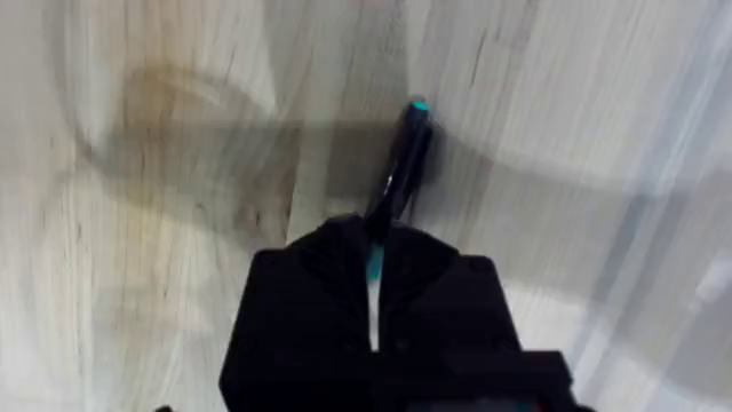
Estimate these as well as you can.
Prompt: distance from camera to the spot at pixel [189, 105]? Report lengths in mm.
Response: approximately 176mm

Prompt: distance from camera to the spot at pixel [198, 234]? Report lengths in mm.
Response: approximately 197mm

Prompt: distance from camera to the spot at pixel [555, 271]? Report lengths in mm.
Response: approximately 220mm

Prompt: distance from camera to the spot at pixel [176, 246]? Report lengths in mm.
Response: approximately 199mm

